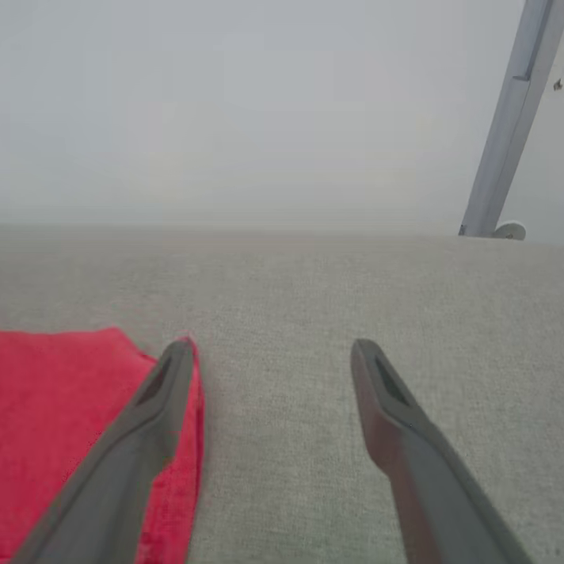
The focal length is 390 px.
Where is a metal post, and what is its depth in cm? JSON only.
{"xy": [509, 120], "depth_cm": 47.7}
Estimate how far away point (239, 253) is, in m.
0.35
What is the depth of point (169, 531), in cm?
17.3
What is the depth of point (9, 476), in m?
0.19
